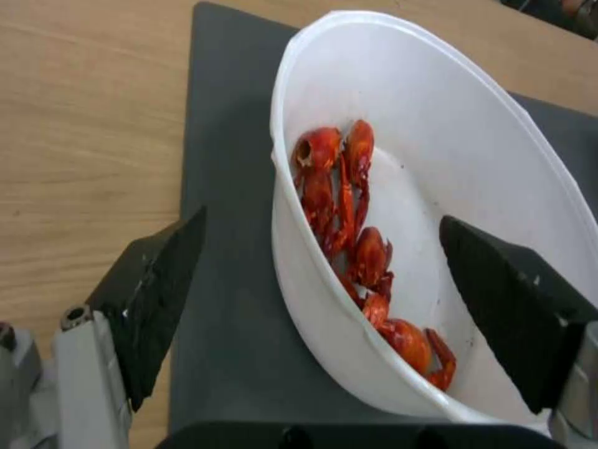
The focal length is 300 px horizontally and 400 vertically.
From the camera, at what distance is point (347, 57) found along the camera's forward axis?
0.252m

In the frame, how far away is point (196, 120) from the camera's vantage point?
0.272 meters

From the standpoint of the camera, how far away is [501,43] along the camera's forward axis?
0.604 metres

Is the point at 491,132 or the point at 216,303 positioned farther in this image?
the point at 491,132

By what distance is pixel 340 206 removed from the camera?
0.249 m

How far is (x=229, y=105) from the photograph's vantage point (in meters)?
0.293

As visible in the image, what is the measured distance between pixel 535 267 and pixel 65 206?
26.4cm

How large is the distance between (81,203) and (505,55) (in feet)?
2.339

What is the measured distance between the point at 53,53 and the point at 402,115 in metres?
0.313

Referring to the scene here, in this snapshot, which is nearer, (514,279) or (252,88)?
(514,279)

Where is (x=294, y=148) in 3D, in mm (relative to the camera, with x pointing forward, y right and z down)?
(255, -3, -49)

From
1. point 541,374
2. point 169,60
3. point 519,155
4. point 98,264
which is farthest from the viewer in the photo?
point 169,60

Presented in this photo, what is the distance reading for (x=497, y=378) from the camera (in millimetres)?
207

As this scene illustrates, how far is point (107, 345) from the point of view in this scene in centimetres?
7.3

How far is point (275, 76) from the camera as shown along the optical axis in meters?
0.333

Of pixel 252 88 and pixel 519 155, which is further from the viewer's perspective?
pixel 252 88

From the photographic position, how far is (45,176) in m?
0.214

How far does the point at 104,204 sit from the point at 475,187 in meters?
0.305

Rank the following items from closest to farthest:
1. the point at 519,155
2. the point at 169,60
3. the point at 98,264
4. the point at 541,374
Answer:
1. the point at 541,374
2. the point at 98,264
3. the point at 519,155
4. the point at 169,60

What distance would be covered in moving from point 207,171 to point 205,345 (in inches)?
4.28

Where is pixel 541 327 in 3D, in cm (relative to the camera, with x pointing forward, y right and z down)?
(7.9, 6.4, 2.0)

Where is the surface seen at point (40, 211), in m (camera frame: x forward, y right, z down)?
(0.204, -0.175, -0.008)

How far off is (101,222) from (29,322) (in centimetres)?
6.0
